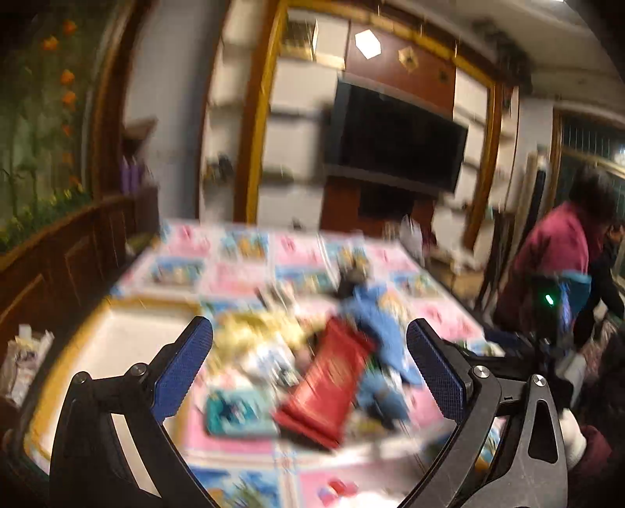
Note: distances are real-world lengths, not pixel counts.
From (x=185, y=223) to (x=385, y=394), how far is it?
646mm

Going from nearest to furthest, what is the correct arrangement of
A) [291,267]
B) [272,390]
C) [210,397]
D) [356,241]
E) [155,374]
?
[155,374]
[210,397]
[272,390]
[291,267]
[356,241]

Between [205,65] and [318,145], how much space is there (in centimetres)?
105.1

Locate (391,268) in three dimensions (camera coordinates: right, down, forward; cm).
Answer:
(23.3, 3.6, 65.6)

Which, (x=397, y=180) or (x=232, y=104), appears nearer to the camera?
(x=232, y=104)

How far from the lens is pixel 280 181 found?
164.9cm

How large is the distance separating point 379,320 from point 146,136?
6.247 ft

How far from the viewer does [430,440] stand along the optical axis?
20.1 centimetres

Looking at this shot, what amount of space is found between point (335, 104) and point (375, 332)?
1.501 m

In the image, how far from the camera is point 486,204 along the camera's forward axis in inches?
75.99

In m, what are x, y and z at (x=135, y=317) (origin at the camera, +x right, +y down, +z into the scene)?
(-0.279, 0.099, 0.302)

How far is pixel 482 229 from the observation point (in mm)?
2079

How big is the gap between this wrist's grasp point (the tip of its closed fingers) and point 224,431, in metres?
0.168

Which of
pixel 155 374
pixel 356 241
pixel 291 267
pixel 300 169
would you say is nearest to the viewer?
pixel 155 374

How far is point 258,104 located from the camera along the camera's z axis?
1.310 metres

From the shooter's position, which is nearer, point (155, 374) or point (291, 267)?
point (155, 374)

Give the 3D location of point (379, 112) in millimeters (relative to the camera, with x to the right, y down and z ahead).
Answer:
(485, -994, 1414)

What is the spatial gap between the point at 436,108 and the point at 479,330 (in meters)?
1.893

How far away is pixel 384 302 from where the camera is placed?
432mm

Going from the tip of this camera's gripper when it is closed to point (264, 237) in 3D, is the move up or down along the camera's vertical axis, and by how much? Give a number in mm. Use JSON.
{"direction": "up", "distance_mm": 86}

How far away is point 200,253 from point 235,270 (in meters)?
0.118

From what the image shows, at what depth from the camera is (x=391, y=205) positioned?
1.873 meters

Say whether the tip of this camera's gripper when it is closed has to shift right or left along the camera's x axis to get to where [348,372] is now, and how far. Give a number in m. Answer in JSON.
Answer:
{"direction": "right", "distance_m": 0.045}

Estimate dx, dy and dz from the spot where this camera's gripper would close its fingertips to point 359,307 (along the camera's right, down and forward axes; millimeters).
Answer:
(80, 49, 249)

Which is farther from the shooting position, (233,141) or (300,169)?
(300,169)

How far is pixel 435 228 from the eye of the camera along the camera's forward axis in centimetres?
206.8

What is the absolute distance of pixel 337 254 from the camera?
66.9 centimetres
